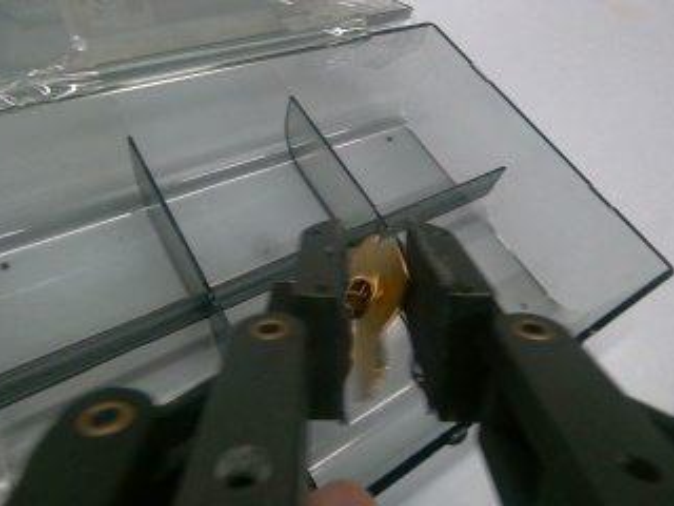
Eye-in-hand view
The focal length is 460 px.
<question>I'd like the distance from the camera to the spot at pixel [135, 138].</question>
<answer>14.7 centimeters</answer>
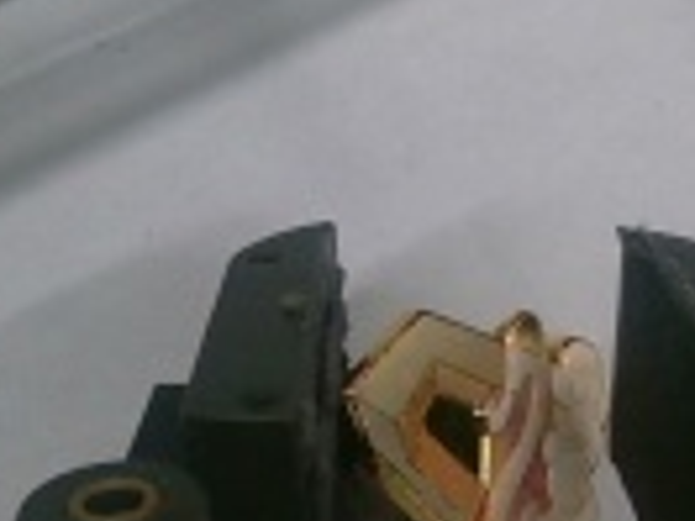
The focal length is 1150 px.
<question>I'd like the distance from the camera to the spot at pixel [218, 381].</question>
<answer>7.4 centimeters</answer>
